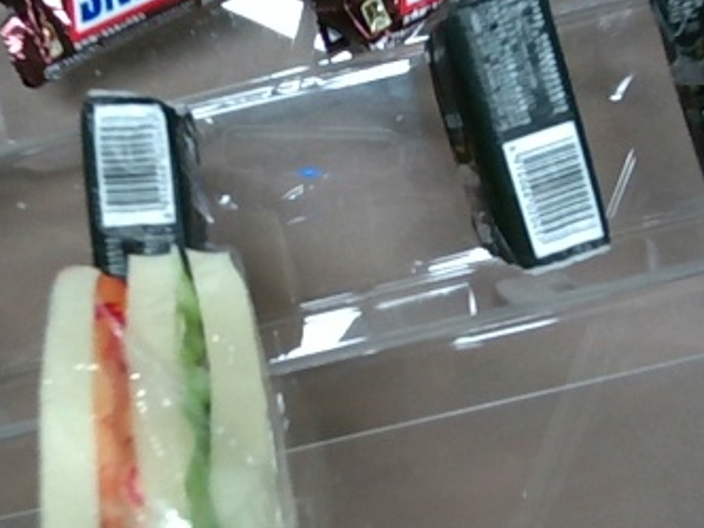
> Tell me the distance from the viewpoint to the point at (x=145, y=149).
Around 21.5 centimeters.
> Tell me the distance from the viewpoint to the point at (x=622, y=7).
Around 34.6 centimeters.
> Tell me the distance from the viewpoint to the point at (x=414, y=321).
Around 36.0 centimeters.
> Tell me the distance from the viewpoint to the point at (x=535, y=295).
Around 25.1 centimeters.
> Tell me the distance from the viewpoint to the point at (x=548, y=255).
Around 22.5 centimeters.
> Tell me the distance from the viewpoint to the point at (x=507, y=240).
Around 22.8 centimeters.
